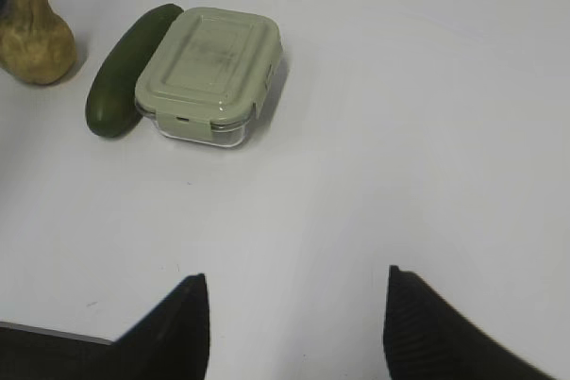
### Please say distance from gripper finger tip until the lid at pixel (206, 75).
About 32.1 cm

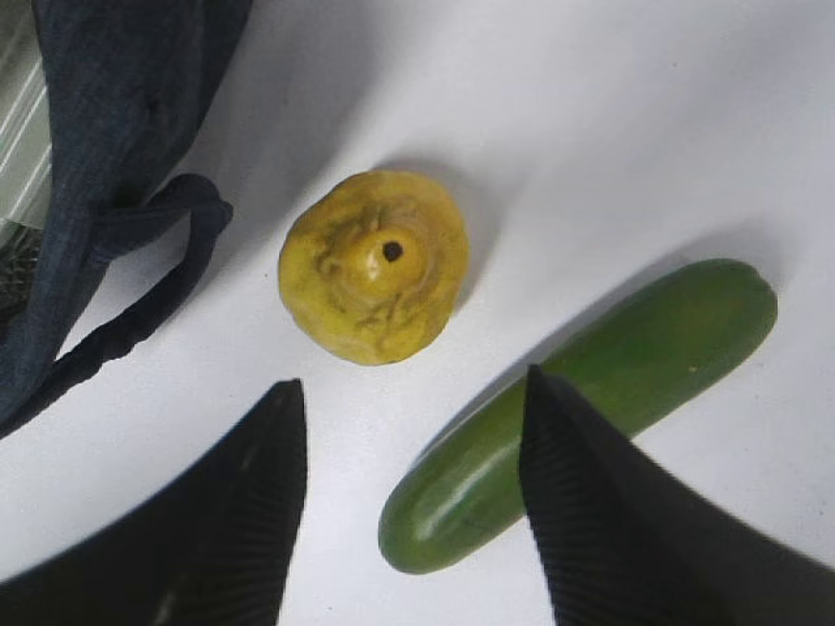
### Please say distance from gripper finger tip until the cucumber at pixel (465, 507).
About 13.8 cm

